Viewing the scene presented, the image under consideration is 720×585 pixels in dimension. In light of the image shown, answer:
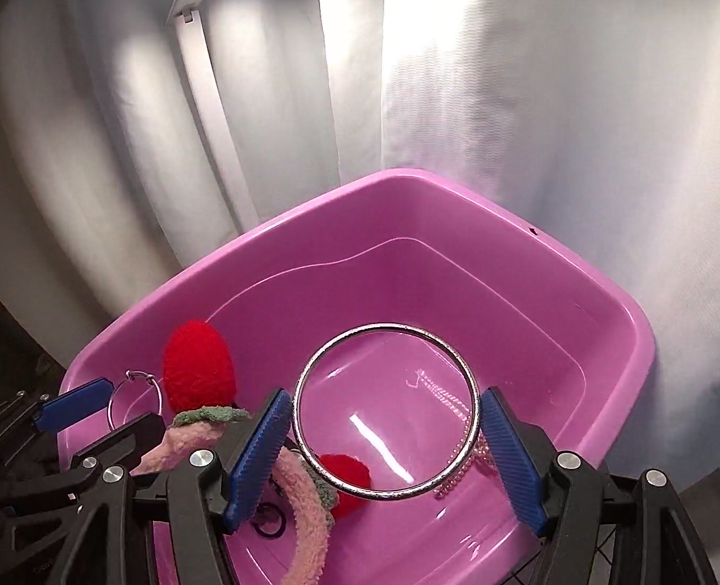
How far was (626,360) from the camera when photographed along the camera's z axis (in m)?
0.13

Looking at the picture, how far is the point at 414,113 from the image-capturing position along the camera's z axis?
22.5 centimetres

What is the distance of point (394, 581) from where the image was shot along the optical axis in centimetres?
20.3

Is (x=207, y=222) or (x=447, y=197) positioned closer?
(x=447, y=197)

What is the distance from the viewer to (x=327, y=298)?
30.6cm

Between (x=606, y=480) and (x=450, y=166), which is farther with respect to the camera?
(x=450, y=166)

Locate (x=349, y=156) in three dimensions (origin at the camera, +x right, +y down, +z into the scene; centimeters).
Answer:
(-1.4, -15.9, 36.1)

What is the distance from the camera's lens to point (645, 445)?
5.28 inches

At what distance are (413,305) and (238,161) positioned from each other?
286mm

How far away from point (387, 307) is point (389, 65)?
0.24 metres

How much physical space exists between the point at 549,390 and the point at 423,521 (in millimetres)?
161

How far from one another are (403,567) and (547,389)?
0.663ft

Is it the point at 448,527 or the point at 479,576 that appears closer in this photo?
the point at 479,576

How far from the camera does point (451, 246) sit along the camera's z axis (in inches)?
10.47

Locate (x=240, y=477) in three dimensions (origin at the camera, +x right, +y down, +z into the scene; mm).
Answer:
(-31, 46, 70)

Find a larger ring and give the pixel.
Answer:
(387, 412)

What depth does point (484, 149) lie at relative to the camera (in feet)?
0.65

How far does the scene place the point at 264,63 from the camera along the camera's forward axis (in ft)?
0.99
